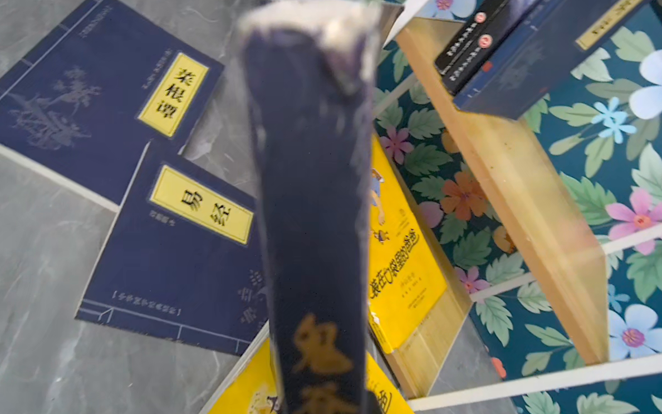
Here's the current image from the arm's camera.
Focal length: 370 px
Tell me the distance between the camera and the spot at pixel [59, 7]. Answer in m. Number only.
0.323
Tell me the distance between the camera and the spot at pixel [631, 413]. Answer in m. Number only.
0.526
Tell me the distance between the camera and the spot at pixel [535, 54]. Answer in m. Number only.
0.271
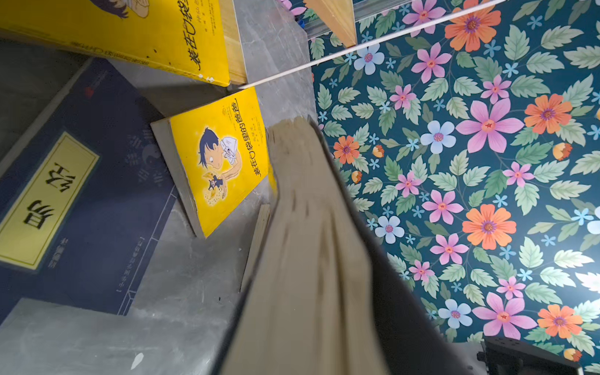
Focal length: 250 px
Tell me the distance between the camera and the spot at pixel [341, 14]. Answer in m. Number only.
0.245
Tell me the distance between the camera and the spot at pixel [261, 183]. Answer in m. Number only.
0.460
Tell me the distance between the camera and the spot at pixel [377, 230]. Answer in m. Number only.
0.822
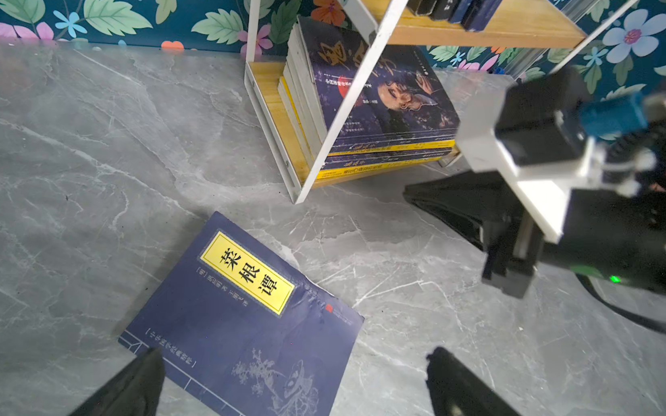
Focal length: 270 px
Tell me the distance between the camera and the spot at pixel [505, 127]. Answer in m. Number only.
0.138
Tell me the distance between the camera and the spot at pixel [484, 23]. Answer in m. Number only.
0.208
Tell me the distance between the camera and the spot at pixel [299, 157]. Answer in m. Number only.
0.322
